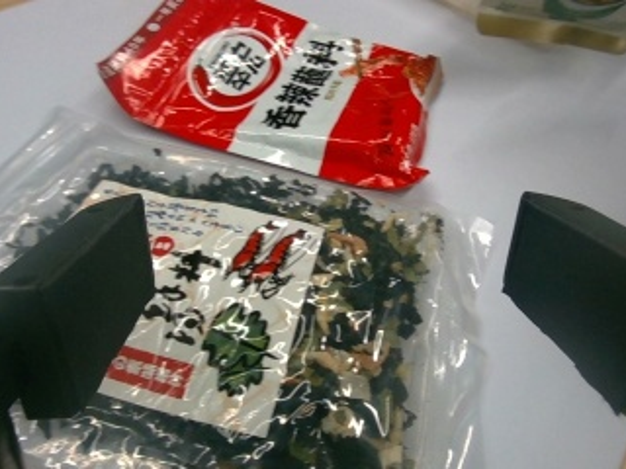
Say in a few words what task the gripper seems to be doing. Picking up packaged food
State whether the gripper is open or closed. The gripper is open, with its two dark fingers spread wide apart.
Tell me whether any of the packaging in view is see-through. Yes, it is
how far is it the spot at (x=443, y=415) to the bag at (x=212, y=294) 11 cm.
